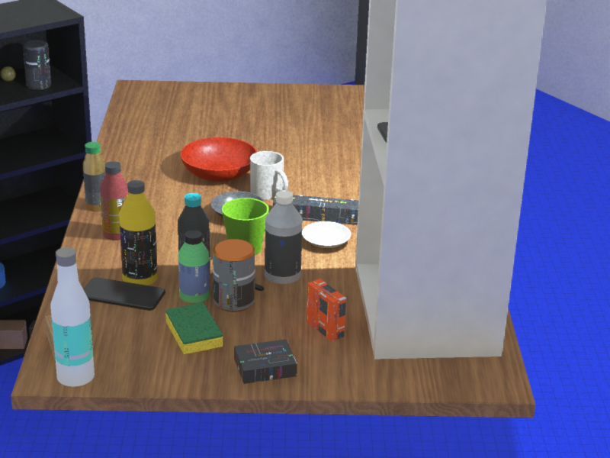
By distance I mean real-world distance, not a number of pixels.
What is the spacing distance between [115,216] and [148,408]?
0.516 meters

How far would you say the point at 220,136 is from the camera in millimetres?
2799

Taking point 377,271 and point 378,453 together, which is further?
point 378,453

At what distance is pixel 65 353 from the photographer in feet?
6.305

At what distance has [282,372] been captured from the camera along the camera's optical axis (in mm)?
1980

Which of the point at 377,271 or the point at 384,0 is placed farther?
the point at 377,271

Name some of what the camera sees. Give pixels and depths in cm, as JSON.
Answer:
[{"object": "mug", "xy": [267, 174], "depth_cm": 250.4}, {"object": "bottle", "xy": [138, 237], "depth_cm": 217.2}]

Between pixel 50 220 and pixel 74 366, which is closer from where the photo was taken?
pixel 74 366

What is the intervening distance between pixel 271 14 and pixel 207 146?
2535 mm

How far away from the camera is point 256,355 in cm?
199.5

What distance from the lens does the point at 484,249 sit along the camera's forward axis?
6.405 feet

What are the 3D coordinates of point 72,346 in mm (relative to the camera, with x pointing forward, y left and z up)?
(1915, 366, -184)

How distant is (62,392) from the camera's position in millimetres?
1938

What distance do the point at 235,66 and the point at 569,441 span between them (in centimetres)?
240.4

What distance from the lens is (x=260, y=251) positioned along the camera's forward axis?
234.1 cm

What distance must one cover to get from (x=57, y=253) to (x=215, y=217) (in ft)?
2.074

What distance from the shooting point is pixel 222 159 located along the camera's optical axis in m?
2.673

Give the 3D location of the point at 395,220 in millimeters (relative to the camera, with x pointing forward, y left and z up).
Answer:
(1915, -142, 13)
